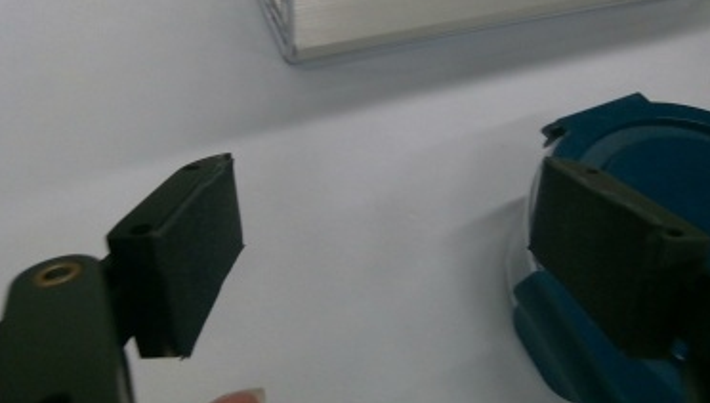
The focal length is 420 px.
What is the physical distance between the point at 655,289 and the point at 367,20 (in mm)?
246

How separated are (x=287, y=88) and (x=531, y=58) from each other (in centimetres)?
17.8

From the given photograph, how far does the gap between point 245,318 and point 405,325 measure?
0.074 meters

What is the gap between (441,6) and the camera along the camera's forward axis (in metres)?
0.290

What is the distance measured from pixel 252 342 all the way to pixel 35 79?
7.65 inches

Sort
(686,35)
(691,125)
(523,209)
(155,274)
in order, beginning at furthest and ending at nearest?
(686,35), (523,209), (691,125), (155,274)

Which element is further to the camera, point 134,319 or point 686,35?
point 686,35

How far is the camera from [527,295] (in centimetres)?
15.2

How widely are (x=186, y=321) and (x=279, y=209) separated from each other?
0.136 meters

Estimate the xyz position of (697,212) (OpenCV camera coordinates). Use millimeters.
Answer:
(142, 5, 169)

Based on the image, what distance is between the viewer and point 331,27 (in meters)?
0.265

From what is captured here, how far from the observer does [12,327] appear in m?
0.059

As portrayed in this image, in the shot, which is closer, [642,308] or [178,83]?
[642,308]

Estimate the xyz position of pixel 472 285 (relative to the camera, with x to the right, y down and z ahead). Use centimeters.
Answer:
(5.9, 4.2, 20.9)

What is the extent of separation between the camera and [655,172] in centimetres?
17.4

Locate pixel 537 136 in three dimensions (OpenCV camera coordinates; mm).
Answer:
(116, -41, 261)

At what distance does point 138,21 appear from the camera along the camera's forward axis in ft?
0.856

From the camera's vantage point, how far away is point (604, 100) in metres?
0.284

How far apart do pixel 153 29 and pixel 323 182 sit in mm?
152

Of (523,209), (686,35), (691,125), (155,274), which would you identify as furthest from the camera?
(686,35)

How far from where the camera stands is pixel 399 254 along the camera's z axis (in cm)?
21.2

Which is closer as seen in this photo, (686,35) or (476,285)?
(476,285)

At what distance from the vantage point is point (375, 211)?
22.1 centimetres
